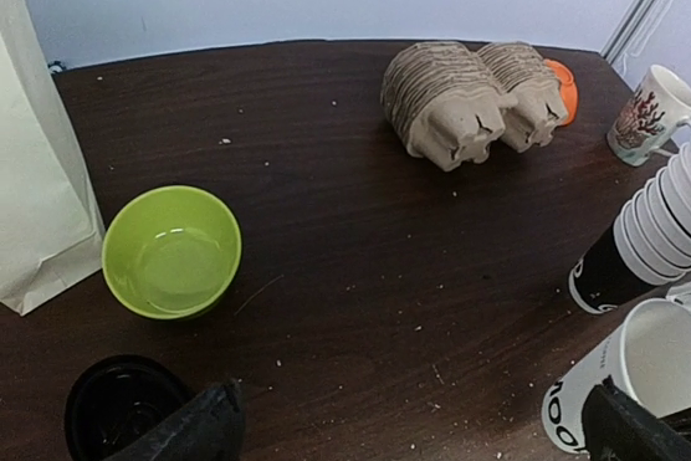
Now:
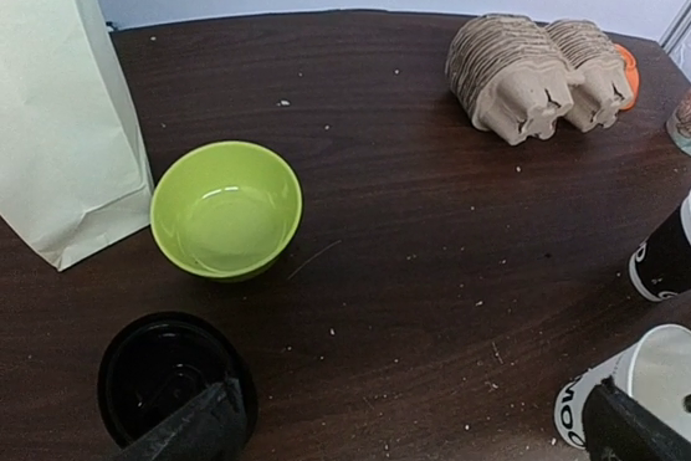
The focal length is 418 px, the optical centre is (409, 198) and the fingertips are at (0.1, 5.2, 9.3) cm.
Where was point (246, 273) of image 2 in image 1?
[194, 313]
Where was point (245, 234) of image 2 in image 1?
[191, 274]
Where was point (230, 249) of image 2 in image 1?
[178, 289]
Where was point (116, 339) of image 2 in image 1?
[79, 381]
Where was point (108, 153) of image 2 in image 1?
[58, 206]
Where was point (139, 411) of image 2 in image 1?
[104, 448]
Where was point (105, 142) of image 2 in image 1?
[54, 197]
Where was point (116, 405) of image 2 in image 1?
[82, 442]
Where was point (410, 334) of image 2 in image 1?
[353, 362]
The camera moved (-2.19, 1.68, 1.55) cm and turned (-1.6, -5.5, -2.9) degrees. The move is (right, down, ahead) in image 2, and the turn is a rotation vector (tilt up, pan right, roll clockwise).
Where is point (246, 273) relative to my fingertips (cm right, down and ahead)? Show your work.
In image 1: (194, 313)
Lens distortion: too large to triangulate
Depth by eye: about 25.9 cm
Right of the camera: about -10.8 cm
Down from the camera: about 5.0 cm
Offset = (right, down, depth) - fingertips = (-10.8, 5.0, 25.9) - (0.1, 5.2, 9.3) = (-10.9, -0.2, 16.6) cm
Between the fingers? no
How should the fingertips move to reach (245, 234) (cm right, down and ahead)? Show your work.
In image 1: (191, 274)
Lens distortion: too large to triangulate
Depth by eye: about 31.4 cm
Right of the camera: about -13.0 cm
Down from the camera: about 2.9 cm
Offset = (right, down, depth) - fingertips = (-13.0, 2.9, 31.4) - (0.1, 5.2, 9.3) = (-13.1, -2.3, 22.1) cm
Between the fingers? no
